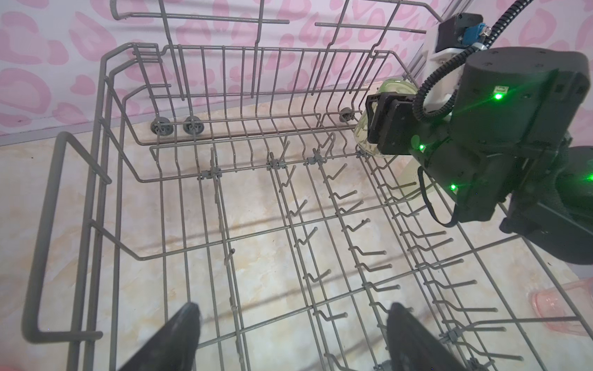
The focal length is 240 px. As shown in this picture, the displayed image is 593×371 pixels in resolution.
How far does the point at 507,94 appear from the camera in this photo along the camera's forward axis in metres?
0.163

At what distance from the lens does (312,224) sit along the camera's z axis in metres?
0.404

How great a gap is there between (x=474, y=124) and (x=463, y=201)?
0.071m

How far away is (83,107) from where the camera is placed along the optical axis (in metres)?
0.398

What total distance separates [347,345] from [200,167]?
1.126 feet

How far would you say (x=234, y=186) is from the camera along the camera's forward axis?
40.2 centimetres

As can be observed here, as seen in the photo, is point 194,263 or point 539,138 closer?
point 539,138

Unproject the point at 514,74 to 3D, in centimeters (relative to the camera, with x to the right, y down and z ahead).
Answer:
(14.2, -6.8, 15.6)

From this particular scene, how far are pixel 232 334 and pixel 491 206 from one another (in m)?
0.318

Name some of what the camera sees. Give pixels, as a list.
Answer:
- upside-down yellow-green cup [396, 86]

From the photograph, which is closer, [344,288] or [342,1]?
[344,288]

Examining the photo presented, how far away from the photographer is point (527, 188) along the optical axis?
0.185 meters

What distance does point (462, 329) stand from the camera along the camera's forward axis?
362 millimetres

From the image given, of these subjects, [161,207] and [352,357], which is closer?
[352,357]

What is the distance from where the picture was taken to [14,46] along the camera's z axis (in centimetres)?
29.6

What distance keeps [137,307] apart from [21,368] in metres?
0.114

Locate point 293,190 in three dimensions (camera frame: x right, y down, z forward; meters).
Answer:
(-0.006, 0.008, 0.410)

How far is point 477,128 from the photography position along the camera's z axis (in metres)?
0.184
